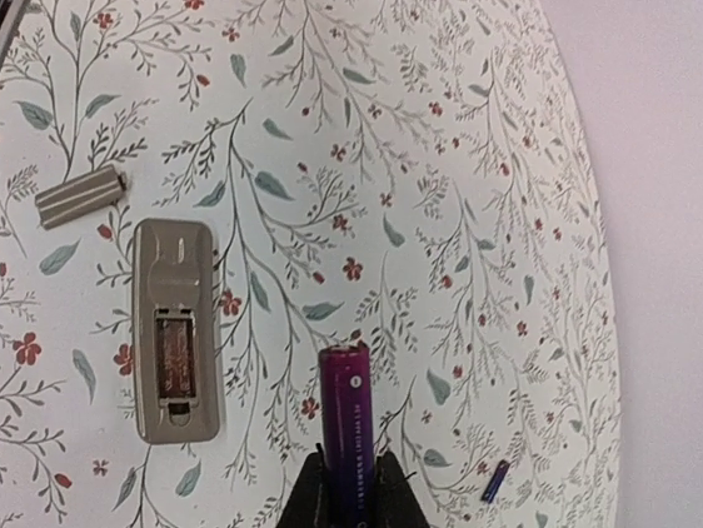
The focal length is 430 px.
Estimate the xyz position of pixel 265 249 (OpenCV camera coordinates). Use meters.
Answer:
(-0.058, -0.010, 0.283)

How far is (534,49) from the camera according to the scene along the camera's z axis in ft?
1.84

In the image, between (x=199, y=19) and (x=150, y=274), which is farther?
(x=199, y=19)

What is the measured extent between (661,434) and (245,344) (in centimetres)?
55.7

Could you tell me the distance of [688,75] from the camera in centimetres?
42.2

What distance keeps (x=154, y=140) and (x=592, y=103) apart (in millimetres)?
623

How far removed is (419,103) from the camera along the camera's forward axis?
390mm

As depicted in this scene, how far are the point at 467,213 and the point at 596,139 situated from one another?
35.0 cm

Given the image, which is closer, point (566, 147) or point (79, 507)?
point (79, 507)

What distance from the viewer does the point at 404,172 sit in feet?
1.18

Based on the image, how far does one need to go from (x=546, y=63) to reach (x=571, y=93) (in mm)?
67

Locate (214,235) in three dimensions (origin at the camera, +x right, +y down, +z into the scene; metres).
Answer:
(-0.089, -0.018, 0.267)

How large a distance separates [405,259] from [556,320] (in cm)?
21.8

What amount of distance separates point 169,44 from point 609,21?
64.7 centimetres

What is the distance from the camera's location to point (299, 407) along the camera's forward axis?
27.4 cm

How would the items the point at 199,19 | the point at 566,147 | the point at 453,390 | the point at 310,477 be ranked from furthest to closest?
the point at 566,147
the point at 453,390
the point at 199,19
the point at 310,477

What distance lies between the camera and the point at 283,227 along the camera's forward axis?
0.962ft

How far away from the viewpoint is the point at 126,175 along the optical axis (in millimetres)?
243

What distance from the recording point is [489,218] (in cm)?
40.8

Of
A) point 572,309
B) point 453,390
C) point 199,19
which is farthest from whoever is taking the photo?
point 572,309

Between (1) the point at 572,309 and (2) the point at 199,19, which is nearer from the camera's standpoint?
(2) the point at 199,19

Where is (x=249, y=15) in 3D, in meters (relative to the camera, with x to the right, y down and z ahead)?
(-0.086, -0.209, 0.312)

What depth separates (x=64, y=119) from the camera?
0.736 feet
